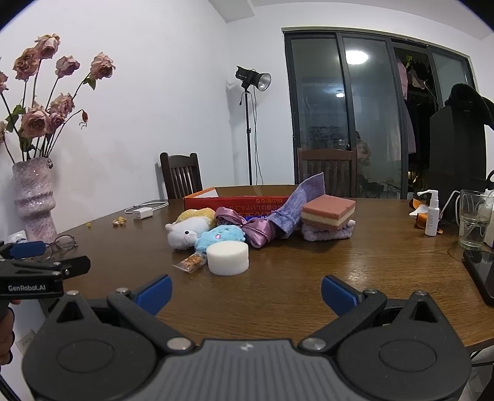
Which sits closer to the frame's left border: the blue plush seen at <223, 233> or the pink layered sponge?
The blue plush
If you stuck a marker halfway between the pink layered sponge and the white plush seen at <184, 233>, which side of the marker would the pink layered sponge be on, right or left?
Right
